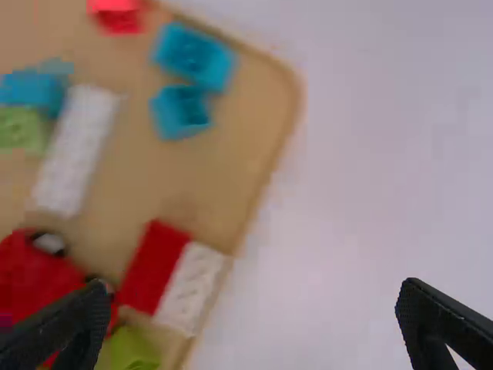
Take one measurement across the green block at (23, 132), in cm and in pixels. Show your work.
Real span ≈ 2.8 cm
Opposite edges: (21, 147), (27, 107)
Span in the image = √((27 - 21)² + (147 - 107)²) = 40 px
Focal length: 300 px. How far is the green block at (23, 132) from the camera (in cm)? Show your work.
Distance from the camera = focal length · real span / span in the image = 300 · 2.8 / 40 = 21.0 cm
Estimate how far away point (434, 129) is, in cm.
26.4
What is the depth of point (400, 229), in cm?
25.9
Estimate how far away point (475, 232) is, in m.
0.265
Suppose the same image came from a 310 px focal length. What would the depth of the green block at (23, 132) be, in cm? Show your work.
Distance from the camera = focal length · real span / span in the image = 310 · 2.8 / 40 = 21.7 cm
